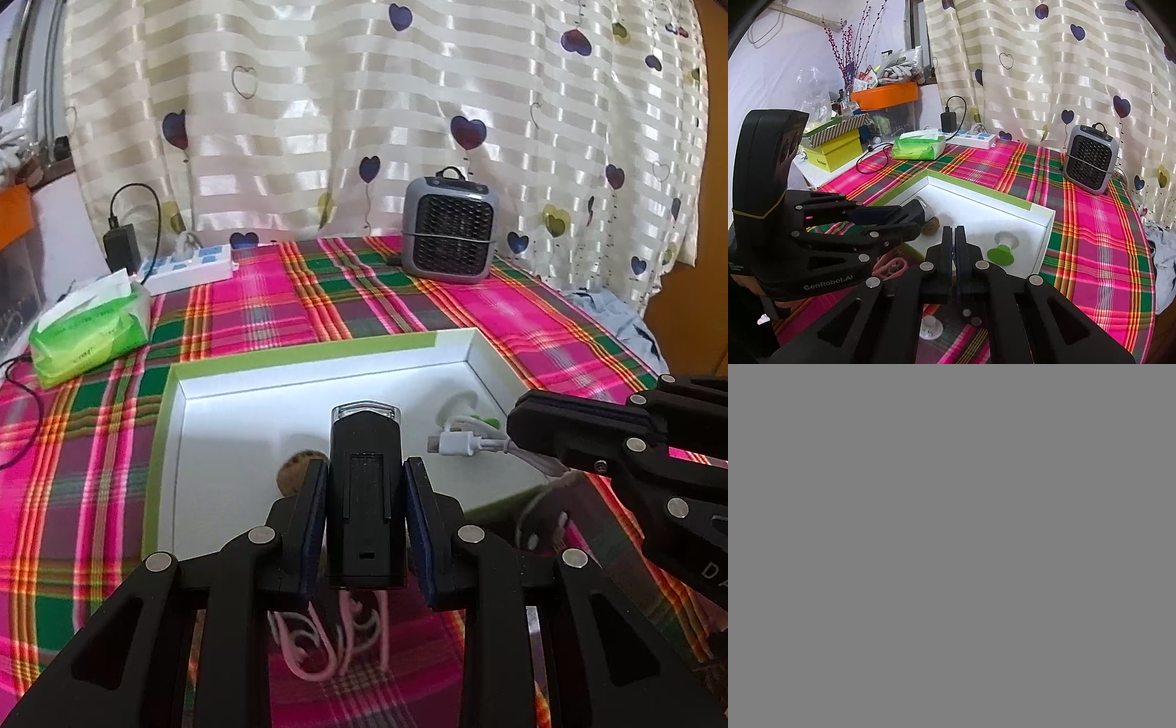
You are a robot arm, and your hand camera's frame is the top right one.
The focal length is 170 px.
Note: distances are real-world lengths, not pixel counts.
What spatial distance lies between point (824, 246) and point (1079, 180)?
1.373 feet

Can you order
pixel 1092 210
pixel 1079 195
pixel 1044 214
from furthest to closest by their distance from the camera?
pixel 1079 195 → pixel 1092 210 → pixel 1044 214

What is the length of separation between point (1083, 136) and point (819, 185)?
2.173ft

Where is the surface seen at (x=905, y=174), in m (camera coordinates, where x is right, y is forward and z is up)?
(-0.106, 0.388, 0.031)

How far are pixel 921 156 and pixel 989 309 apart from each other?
0.40 meters

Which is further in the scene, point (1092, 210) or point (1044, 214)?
point (1092, 210)

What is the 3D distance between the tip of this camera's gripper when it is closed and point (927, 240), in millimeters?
114

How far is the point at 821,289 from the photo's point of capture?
0.204 ft

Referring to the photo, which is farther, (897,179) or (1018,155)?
(1018,155)

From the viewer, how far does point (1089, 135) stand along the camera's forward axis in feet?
0.81

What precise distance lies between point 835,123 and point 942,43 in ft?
1.47

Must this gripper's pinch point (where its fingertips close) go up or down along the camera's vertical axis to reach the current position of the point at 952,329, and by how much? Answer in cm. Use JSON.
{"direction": "down", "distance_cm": 10.7}

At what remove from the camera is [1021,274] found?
17.6 cm

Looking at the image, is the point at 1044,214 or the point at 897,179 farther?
the point at 897,179

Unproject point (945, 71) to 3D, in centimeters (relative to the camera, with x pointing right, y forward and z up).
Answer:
(-1.9, 49.5, 40.2)

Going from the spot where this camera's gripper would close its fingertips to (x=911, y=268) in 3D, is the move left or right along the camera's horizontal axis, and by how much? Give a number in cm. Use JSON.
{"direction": "left", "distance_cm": 2.0}

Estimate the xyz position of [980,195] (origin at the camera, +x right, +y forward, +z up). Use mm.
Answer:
(48, 279, -12)

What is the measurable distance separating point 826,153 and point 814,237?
452 millimetres

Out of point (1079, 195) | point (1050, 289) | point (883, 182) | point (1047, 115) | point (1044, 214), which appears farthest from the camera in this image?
point (1047, 115)

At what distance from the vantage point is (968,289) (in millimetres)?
66

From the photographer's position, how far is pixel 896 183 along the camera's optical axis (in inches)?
14.27

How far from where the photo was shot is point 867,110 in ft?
1.81

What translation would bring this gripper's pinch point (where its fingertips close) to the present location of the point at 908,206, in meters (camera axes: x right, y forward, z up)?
(-0.043, 0.035, 0.019)

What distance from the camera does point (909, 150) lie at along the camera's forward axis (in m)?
0.44

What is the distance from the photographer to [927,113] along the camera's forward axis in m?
0.67

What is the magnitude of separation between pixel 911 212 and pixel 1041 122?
0.48 metres

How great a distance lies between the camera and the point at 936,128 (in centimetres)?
69.3
